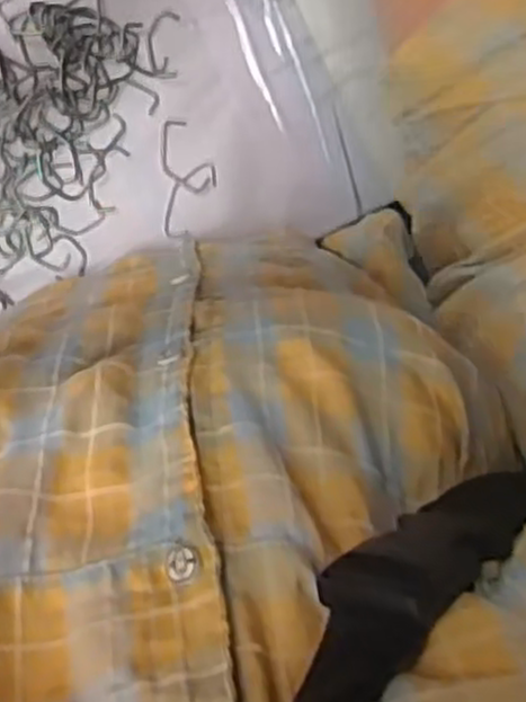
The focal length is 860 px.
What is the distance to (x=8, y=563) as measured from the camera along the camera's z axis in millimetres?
235

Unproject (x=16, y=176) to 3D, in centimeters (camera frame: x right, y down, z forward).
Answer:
(-13.6, -9.6, 45.6)

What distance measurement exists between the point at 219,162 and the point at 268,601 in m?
0.298

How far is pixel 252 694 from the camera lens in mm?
212

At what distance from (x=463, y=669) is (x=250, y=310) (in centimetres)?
15.0

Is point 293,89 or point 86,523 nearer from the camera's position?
point 86,523

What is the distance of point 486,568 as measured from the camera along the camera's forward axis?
0.789 ft

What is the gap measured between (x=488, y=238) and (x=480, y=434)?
0.087 meters

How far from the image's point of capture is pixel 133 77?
457 mm

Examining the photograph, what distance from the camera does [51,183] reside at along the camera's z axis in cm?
46.0

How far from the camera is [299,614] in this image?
0.229 meters

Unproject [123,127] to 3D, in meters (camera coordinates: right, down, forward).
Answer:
(-0.077, -0.123, 0.462)

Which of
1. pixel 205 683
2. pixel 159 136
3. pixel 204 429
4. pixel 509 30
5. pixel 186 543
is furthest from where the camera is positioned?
pixel 159 136

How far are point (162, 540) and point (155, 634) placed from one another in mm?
27

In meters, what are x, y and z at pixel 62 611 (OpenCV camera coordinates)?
(-0.054, 0.069, 0.230)

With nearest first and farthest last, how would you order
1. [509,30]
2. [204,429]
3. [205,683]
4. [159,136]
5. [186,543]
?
[205,683]
[186,543]
[204,429]
[509,30]
[159,136]

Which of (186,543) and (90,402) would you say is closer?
(186,543)

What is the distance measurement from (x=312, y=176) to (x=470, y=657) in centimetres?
32.5

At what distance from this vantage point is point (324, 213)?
1.632ft

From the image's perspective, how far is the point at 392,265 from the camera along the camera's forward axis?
44.1 cm

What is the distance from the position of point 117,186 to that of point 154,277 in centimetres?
10.4

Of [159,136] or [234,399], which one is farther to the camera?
[159,136]

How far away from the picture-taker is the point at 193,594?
0.229 m
